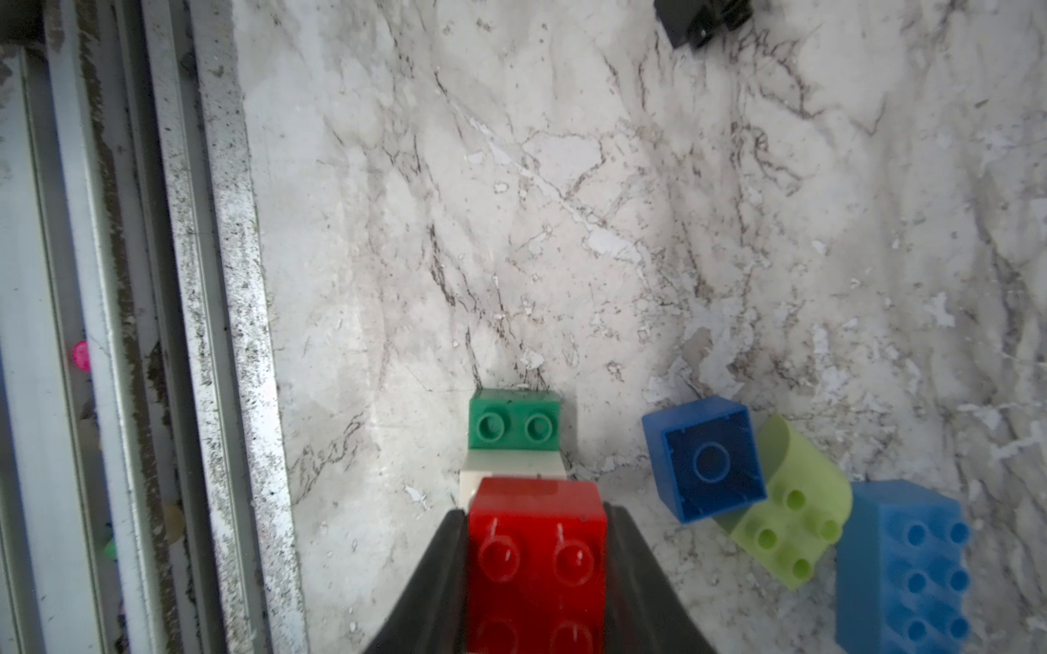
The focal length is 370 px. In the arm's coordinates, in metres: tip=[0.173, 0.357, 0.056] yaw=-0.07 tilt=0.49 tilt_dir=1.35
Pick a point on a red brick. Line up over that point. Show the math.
Red brick: pixel (536, 572)
Going straight down, the gripper lands at: (528, 533)
Error right in the picture ≈ 0.000 m
Error up in the picture ≈ 0.001 m
Picture right, in the arm's axes = (cos(yaw), sin(yaw)) = (cos(-0.07), sin(-0.07)) = (0.998, -0.070)
Picture up, in the arm's axes = (-sin(yaw), cos(yaw)) = (0.070, 0.998)
Move = error right * picture right + error up * picture up = 0.000 * (0.998, -0.070) + 0.001 * (0.070, 0.998) = (0.000, 0.001) m
New position = tip + move = (0.173, 0.357) + (0.000, 0.001) = (0.173, 0.358) m
Distance to move = sqrt(0.000^2 + 0.001^2) = 0.001 m
Lined up before the move (within 0.02 m)? 0.001 < 0.02, so yes
